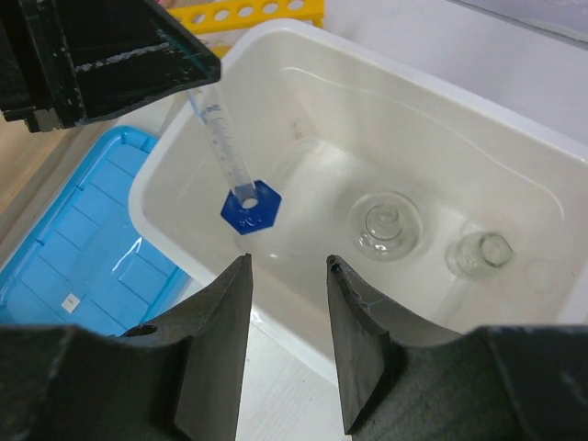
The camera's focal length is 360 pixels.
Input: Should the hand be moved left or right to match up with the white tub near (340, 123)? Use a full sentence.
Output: From the hand's current position, the white tub near (340, 123) is to the right.
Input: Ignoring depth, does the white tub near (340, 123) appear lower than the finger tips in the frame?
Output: No.
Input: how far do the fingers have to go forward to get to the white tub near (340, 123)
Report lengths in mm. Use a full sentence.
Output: Looking down the gripper's axis, the fingertips are behind the white tub near (340, 123) by 265 millimetres.
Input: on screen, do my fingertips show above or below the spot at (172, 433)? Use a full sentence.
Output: The fingertips appear above the spot at (172, 433) in the frame.
